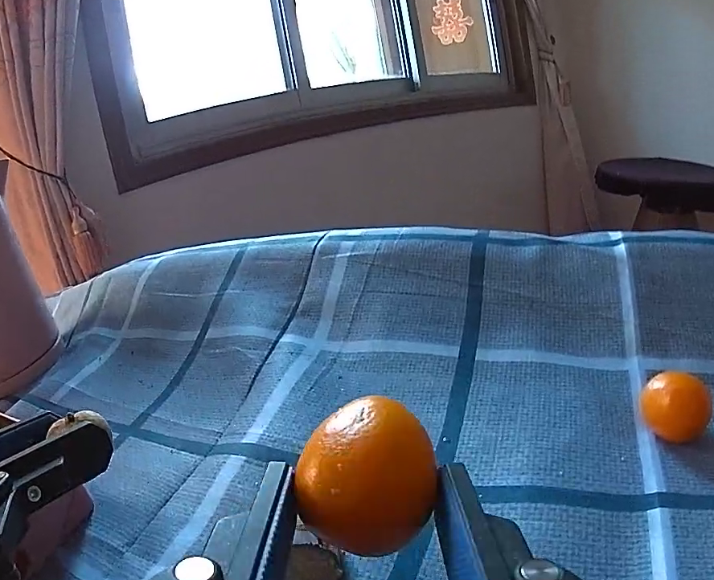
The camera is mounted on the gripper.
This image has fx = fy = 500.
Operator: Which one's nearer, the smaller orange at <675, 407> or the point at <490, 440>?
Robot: The smaller orange at <675, 407> is nearer the lens.
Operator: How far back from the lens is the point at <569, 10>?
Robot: That's 1997 mm.
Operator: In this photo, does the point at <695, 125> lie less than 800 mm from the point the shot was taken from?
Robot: No
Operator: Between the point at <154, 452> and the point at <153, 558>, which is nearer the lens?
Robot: Looks like the point at <153, 558>.
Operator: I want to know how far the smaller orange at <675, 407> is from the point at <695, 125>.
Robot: roughly 2247 mm
